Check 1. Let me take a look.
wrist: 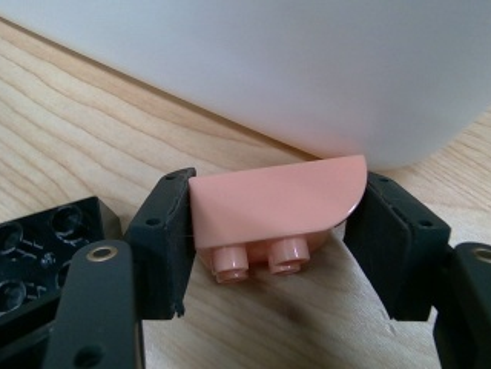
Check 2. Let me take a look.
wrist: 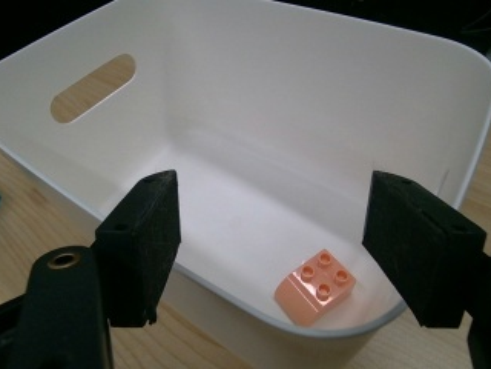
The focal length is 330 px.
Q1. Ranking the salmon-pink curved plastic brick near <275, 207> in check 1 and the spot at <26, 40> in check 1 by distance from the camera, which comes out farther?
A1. The spot at <26, 40> in check 1

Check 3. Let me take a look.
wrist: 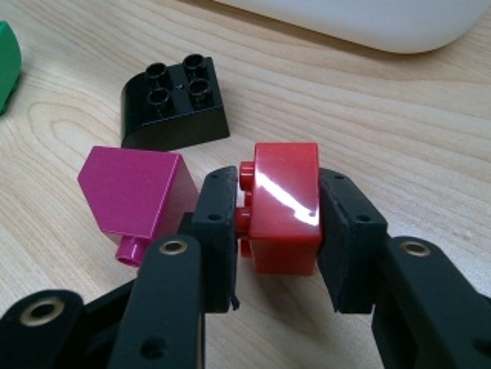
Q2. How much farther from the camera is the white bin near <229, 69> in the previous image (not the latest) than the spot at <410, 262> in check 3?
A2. 22.4 cm

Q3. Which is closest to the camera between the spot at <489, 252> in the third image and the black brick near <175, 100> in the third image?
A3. The spot at <489, 252> in the third image

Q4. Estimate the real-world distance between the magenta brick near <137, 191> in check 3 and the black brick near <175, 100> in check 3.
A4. Approx. 5.1 cm

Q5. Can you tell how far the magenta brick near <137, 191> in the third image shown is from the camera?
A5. Approx. 9.8 cm

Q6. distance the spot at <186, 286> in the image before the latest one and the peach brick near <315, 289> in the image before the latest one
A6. Approx. 13.0 cm

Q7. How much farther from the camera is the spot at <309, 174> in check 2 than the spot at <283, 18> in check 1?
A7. 23.1 cm

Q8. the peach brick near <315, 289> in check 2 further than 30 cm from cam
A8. Nope

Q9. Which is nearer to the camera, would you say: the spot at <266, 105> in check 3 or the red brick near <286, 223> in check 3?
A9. The red brick near <286, 223> in check 3

